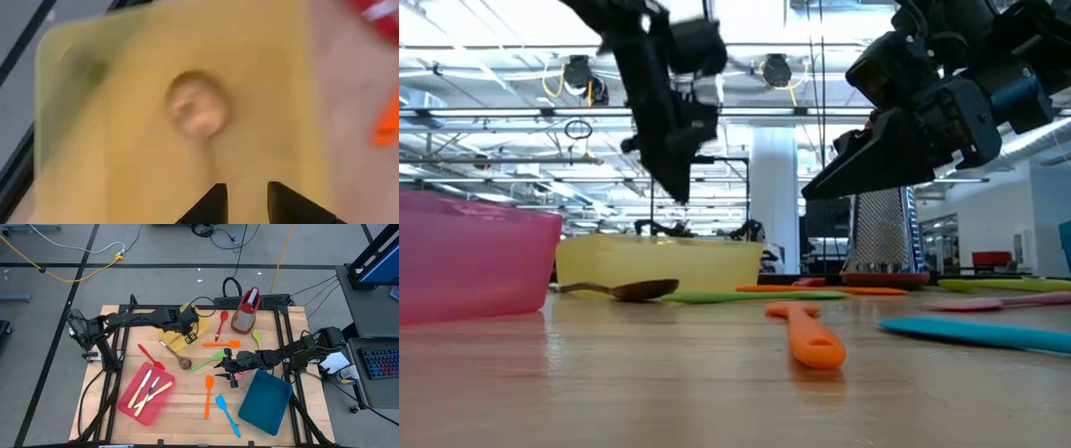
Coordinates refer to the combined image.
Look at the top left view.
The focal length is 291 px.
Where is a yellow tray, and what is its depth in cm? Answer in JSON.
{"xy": [127, 157], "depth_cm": 25.7}
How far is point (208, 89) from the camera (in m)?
0.24
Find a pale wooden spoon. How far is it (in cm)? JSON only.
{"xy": [196, 108], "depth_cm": 24.1}
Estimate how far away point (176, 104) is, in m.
0.24
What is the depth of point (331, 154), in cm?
21.8
